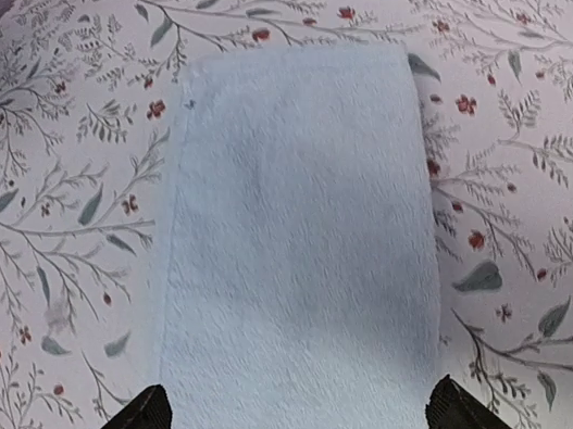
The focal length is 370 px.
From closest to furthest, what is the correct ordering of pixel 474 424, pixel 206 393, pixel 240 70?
1. pixel 474 424
2. pixel 206 393
3. pixel 240 70

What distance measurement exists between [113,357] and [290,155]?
0.183 metres

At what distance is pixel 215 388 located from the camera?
0.206 m

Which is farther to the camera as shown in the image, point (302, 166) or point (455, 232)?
point (302, 166)

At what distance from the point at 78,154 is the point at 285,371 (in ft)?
0.762

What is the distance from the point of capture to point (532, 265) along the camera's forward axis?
0.658 feet

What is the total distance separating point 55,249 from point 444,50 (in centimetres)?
34.1

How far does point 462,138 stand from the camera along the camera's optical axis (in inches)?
9.13

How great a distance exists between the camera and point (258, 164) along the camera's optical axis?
0.805 ft

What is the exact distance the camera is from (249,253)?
0.227 metres

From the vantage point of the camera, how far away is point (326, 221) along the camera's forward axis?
228 mm

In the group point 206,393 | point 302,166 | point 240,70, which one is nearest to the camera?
point 206,393

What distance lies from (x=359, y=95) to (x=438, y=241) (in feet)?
0.381

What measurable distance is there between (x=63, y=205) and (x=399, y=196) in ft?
0.824

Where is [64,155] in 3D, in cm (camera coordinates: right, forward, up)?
(-18.9, 27.4, 5.0)

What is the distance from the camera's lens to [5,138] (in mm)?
296

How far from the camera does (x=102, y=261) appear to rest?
0.241 meters

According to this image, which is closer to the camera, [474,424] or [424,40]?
[474,424]

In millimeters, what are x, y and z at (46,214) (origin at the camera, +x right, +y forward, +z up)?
(-196, 260, 0)

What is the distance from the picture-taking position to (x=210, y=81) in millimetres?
273

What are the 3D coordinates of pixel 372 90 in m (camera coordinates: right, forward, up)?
(0.061, 0.251, 0.089)

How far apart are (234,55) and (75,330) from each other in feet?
0.795

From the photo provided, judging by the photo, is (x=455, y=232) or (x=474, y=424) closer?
(x=474, y=424)
